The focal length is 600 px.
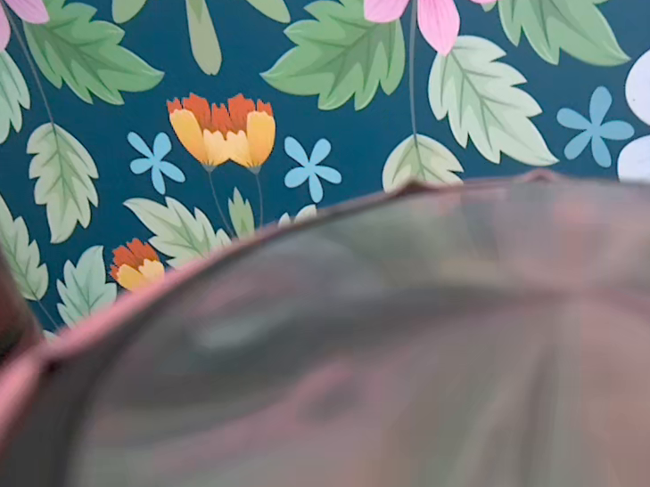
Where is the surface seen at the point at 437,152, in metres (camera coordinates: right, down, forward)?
(0.057, -0.042, 0.303)

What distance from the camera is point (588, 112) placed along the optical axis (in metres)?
0.26

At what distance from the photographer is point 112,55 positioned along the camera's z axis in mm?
375

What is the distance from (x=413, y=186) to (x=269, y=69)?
0.291 feet

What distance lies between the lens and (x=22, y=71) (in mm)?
407

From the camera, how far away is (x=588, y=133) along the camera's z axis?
0.26 m

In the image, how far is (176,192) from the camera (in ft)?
1.27

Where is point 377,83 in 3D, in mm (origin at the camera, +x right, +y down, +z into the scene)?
(29, -72, 307)

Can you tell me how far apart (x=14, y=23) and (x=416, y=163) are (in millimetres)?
225

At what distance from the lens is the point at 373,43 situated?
302mm

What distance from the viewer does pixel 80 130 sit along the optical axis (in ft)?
1.32

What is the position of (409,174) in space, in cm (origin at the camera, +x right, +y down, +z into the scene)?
(4.5, -3.3, 31.4)

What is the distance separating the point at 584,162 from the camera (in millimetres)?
267

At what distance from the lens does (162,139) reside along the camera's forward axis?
0.38 m
